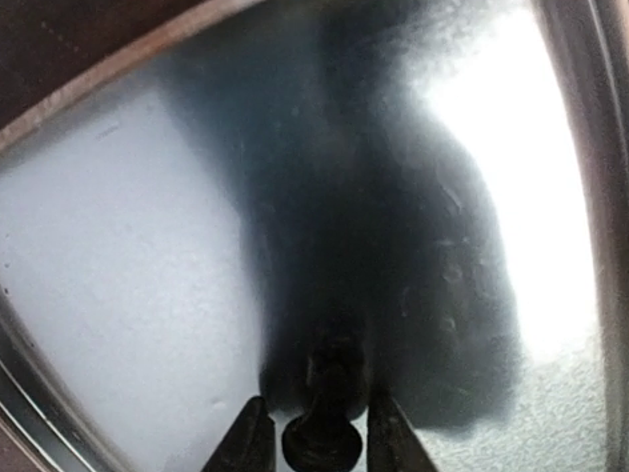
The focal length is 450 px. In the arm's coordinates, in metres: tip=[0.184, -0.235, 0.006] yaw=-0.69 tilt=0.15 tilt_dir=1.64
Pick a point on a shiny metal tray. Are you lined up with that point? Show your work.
Shiny metal tray: at (392, 135)
Going straight down, the gripper lands at: (321, 417)
Gap right in the image ≈ 0.011 m
Gap up in the image ≈ 0.065 m
Image right, in the arm's axes = (cos(yaw), sin(yaw)) = (cos(-0.69), sin(-0.69)) = (0.771, -0.637)
Image up, in the arm's axes = (-sin(yaw), cos(yaw)) = (0.637, 0.771)
Move = gap right · image right + gap up · image up = 0.011 · (0.771, -0.637) + 0.065 · (0.637, 0.771) = (0.050, 0.043) m
Target = tip + move = (0.184, -0.235) + (0.050, 0.043) = (0.234, -0.192) m
Distance to move = √(0.050² + 0.043²) = 0.066 m
Lined up (within 0.02 m)? 0.066 ≥ 0.02, so no
